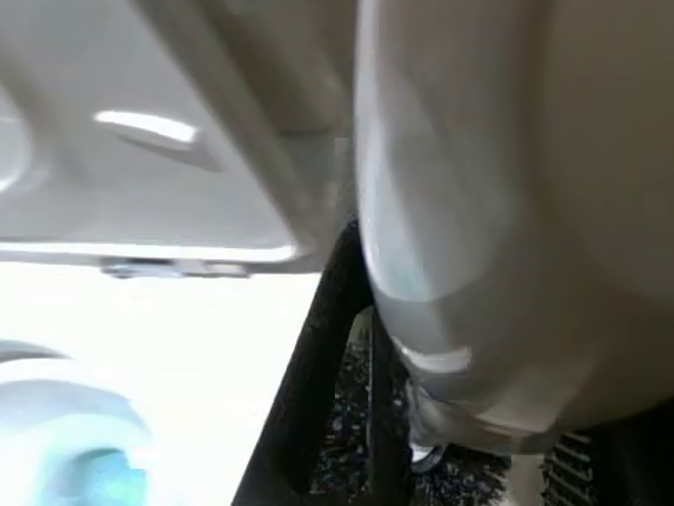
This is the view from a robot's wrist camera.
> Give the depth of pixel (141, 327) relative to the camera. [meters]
0.573 meters
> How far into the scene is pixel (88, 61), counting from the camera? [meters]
0.358 meters
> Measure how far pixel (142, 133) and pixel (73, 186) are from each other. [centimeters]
8.3 centimeters
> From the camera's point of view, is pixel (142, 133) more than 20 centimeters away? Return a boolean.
true
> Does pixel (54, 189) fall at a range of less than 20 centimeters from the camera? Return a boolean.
false
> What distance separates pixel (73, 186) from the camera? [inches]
18.4 inches
